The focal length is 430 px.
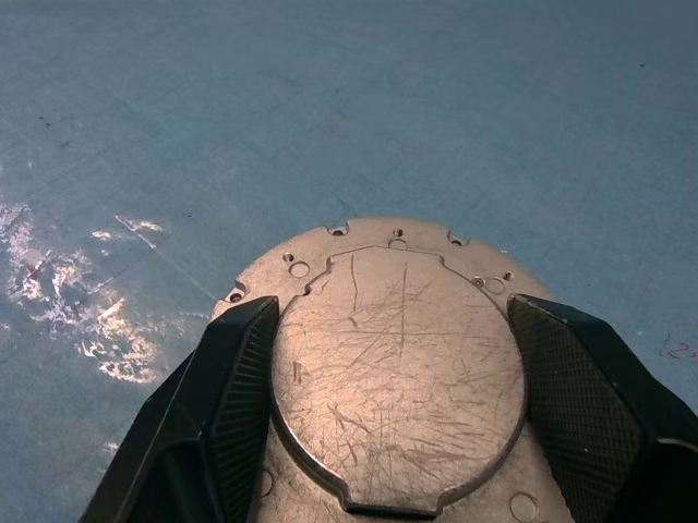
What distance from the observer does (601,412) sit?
67 mm

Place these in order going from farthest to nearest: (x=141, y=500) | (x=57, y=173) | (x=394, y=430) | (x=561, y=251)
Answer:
(x=57, y=173)
(x=561, y=251)
(x=394, y=430)
(x=141, y=500)

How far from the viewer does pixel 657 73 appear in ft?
0.676

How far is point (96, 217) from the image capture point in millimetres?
167

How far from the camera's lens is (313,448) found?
0.079m

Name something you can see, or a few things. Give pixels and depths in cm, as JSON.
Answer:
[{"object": "lid", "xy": [399, 372], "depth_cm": 9.0}]

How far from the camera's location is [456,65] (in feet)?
0.685

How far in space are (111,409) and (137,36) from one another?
20.0 cm

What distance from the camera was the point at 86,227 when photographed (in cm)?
16.4

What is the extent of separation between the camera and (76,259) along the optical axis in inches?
6.13

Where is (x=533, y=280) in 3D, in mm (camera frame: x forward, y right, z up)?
(113, 51, -5)

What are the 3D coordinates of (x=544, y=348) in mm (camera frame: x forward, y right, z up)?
(85, 40, -17)

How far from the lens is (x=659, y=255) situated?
0.145 m

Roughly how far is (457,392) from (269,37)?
0.204 m

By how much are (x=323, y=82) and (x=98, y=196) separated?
109 millimetres

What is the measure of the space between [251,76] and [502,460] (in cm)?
19.1

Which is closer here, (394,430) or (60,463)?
(394,430)

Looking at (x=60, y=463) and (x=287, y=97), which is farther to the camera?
(x=287, y=97)
